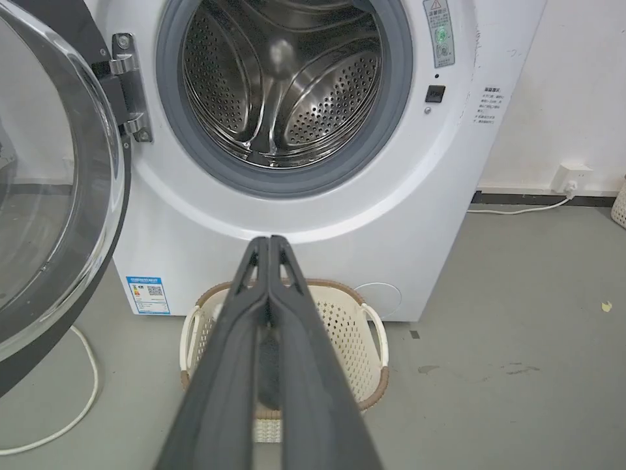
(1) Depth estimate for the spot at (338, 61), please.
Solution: Roughly 730 mm
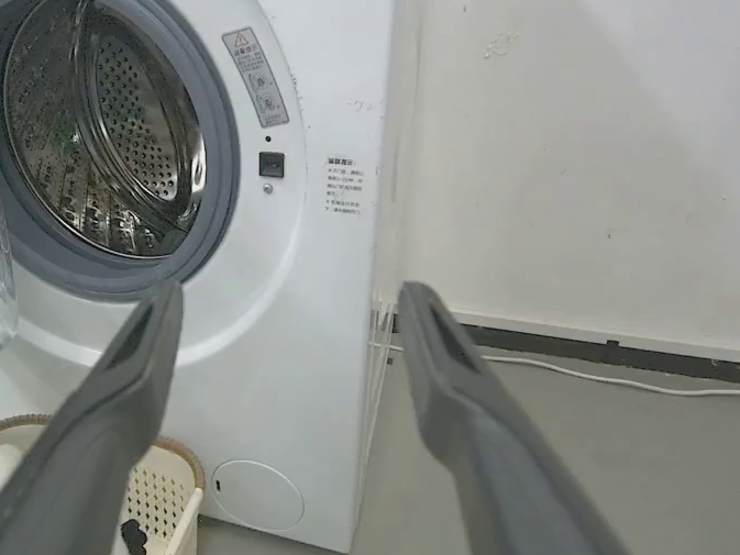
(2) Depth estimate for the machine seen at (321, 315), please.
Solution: Roughly 495 mm
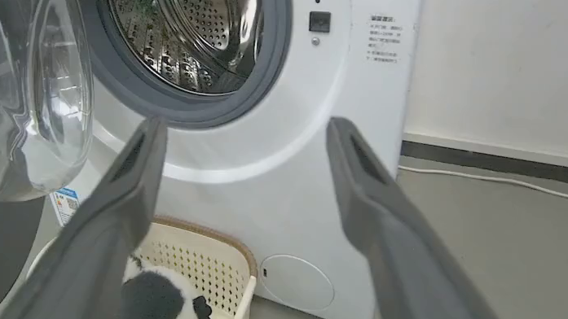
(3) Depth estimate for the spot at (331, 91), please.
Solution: Roughly 452 mm
